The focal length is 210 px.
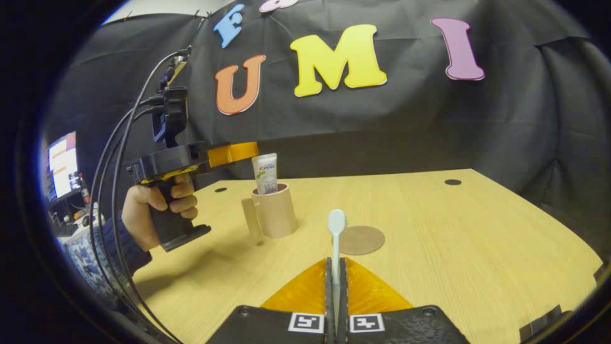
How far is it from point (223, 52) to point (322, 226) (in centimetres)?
116.7

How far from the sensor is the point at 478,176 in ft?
1.57

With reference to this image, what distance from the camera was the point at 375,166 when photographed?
70.1 cm

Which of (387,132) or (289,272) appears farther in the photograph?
(387,132)

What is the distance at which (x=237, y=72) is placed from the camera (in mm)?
867

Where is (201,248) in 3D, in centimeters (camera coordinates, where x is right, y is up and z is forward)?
(-22.8, -17.9, 35.4)

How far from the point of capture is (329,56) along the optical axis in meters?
0.68

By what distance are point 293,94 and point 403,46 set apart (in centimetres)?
48.7

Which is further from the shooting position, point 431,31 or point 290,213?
point 431,31

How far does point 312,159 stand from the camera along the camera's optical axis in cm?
77.3

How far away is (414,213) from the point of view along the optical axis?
0.38m

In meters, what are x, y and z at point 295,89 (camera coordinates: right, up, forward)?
(-0.053, 0.378, 0.755)

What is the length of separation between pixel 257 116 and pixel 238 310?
0.86 meters

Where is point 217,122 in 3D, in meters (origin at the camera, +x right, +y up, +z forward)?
(-0.464, 0.284, 0.937)

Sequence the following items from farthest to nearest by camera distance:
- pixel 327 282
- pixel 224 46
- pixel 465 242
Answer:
pixel 224 46
pixel 465 242
pixel 327 282

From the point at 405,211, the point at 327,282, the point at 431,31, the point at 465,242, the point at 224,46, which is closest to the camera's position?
the point at 327,282

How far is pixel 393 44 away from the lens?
1.805 feet

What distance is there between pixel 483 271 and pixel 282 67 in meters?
0.97

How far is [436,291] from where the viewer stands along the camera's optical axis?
0.536 feet

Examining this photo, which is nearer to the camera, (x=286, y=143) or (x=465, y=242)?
(x=465, y=242)

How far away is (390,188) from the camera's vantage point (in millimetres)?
550

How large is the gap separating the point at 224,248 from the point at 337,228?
0.30 metres

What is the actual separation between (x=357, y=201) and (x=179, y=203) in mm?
408
